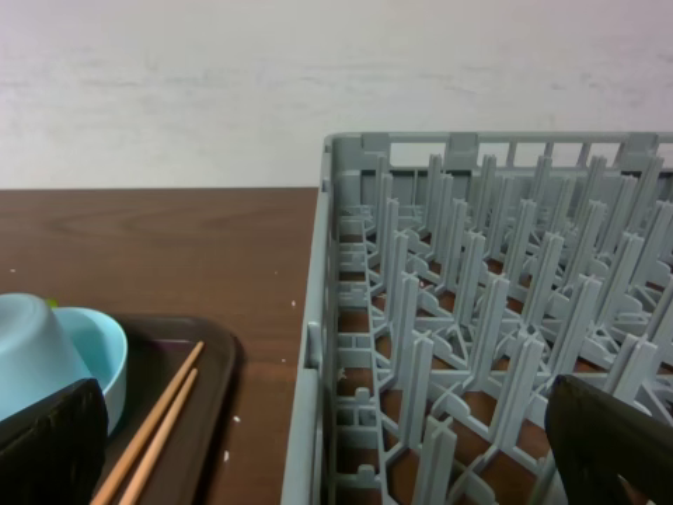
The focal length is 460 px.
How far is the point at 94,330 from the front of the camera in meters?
0.30

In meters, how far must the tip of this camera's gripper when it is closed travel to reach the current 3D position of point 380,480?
0.17

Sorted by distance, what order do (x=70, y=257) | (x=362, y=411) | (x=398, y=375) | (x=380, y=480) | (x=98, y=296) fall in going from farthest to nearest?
(x=70, y=257) → (x=98, y=296) → (x=398, y=375) → (x=362, y=411) → (x=380, y=480)

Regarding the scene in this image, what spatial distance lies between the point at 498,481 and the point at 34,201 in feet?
2.02

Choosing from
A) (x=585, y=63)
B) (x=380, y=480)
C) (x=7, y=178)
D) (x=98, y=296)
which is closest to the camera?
(x=380, y=480)

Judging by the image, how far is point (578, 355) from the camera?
0.33 m

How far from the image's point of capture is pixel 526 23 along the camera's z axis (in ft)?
1.69

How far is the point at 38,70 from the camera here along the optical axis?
534 mm

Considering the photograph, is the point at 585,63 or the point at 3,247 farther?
the point at 585,63

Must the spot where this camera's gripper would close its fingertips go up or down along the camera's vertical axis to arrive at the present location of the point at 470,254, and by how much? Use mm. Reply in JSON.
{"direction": "up", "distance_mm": 33}

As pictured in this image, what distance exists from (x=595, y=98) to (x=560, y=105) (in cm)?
4.0

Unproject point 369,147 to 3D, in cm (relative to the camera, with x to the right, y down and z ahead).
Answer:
(3.5, -11.3, 49.6)

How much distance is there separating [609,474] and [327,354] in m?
0.17

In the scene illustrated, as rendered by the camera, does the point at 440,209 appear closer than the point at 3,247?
Yes

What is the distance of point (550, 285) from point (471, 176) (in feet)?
0.64

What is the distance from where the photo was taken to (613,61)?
0.54m

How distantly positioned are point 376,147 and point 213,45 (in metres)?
0.23

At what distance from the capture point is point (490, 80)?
1.790 feet

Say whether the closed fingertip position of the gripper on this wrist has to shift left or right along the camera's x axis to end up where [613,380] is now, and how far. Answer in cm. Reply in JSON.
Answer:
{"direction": "right", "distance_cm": 14.3}

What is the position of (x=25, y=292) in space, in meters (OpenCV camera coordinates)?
(-0.289, 0.037, 0.408)

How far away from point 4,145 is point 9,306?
455 mm

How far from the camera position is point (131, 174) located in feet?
1.97

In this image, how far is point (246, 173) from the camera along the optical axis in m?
0.60

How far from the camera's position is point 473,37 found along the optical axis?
52.3 centimetres

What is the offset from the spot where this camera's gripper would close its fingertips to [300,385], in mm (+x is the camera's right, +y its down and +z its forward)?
(-10, 20, 93)

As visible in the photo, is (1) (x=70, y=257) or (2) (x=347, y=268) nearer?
(2) (x=347, y=268)

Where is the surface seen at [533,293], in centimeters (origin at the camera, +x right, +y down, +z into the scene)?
(14.4, 3.0, 33.9)
